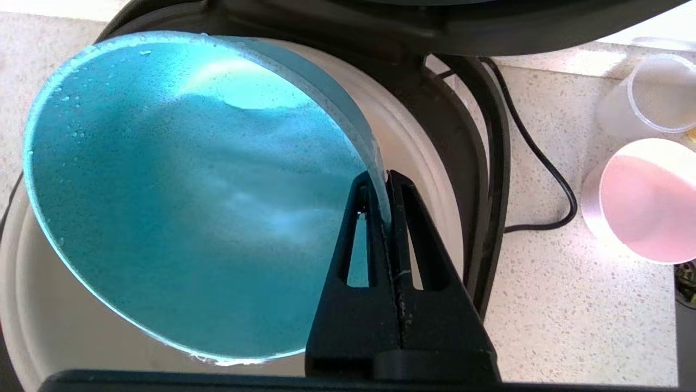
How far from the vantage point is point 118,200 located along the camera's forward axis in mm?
134

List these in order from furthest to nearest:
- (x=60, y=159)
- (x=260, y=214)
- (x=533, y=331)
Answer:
1. (x=533, y=331)
2. (x=260, y=214)
3. (x=60, y=159)

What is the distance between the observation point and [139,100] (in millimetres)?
122

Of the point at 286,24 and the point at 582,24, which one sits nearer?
the point at 582,24

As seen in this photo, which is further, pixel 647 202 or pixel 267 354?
pixel 647 202

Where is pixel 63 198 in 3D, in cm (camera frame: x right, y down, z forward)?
(-9.4, 0.1, 11.4)

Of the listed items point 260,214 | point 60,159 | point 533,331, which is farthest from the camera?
point 533,331

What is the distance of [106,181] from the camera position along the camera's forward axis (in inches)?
5.06

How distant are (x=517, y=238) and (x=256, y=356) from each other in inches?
12.81

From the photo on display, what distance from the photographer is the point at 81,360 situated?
185 mm

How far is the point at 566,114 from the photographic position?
0.409 m

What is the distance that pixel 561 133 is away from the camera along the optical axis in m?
0.402

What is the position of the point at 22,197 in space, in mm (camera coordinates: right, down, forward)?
(-164, 1, 172)

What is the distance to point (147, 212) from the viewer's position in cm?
14.4

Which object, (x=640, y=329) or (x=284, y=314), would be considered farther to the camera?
(x=640, y=329)

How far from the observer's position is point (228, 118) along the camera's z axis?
0.477ft

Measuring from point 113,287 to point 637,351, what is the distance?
0.472 metres

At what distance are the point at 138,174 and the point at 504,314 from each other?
356mm

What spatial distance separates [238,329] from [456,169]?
141 mm

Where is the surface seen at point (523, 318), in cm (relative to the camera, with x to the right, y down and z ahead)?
(18.2, 12.7, 36.0)

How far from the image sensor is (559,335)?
1.177 feet

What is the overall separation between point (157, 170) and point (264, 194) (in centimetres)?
4.5

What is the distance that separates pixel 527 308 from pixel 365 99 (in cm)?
29.6
